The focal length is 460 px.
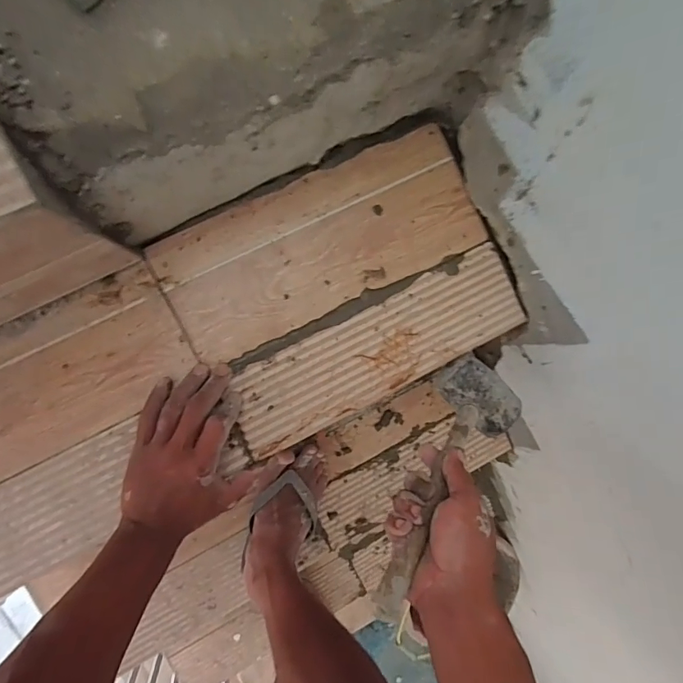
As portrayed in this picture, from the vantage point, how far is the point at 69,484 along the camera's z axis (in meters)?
0.46

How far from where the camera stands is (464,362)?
0.50 metres

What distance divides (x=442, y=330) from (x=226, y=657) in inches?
34.07

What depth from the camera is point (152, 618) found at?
0.69 m

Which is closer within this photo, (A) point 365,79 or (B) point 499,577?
(A) point 365,79

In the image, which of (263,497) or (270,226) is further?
(263,497)

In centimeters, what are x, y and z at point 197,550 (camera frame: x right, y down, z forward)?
(-22.0, 31.9, 69.9)

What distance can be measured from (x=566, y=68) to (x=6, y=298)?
457mm

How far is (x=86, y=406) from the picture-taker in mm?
459

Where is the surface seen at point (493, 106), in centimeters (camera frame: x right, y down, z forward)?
(13.3, -20.5, 39.9)

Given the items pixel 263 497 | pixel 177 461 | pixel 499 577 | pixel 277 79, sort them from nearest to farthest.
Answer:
pixel 277 79 → pixel 177 461 → pixel 263 497 → pixel 499 577

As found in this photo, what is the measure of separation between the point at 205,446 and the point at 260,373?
0.312 ft

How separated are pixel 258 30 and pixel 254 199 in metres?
0.20

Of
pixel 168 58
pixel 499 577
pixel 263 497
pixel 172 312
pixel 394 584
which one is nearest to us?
pixel 168 58

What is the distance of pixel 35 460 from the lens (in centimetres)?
45.3

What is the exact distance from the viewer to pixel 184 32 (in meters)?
0.28

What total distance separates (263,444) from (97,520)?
7.11 inches

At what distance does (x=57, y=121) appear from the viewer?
0.867 feet

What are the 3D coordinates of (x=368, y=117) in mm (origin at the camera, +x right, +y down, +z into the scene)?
(25, -212, 433)

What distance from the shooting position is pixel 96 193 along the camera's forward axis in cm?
30.7

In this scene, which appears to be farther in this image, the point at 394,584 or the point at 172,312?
the point at 172,312

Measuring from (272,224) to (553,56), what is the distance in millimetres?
281

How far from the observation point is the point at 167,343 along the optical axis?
0.46 metres
